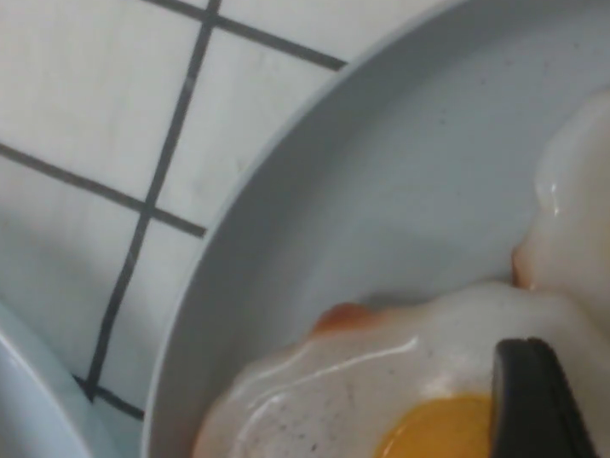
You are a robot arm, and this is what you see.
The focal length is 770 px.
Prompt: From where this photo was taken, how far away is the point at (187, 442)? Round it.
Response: 15 cm

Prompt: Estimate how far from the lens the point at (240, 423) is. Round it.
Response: 14 cm

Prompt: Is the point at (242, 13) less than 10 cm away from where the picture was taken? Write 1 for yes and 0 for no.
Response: 0

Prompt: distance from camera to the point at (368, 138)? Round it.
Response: 14 cm

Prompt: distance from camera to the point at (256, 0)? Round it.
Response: 15 cm

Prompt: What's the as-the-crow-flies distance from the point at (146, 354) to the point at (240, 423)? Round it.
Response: 3 cm

